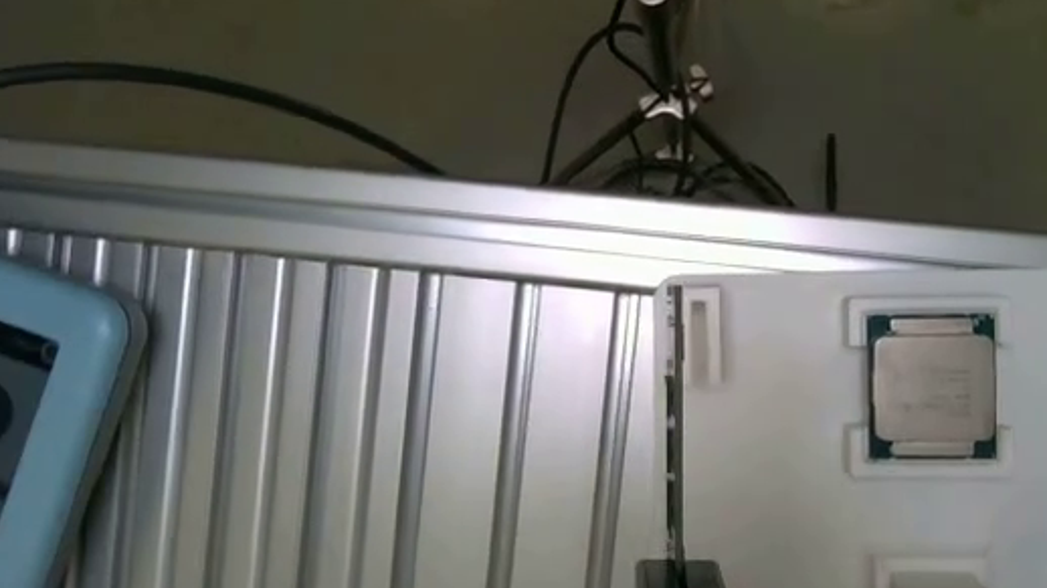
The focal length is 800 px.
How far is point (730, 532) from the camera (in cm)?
30.1
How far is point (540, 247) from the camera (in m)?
0.32
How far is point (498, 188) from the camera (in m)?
0.32
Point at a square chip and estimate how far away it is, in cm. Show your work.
Position in the image: (930, 360)
Edges: (931, 314), (931, 457)
Size in pixels = 457 - 314 = 143 px
True size ~ 5.2 cm
Depth = focal length * true size / size in pixels = 800 * 5.2 / 143 = 29.1 cm
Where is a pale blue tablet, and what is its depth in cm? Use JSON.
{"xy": [59, 344], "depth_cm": 29.6}
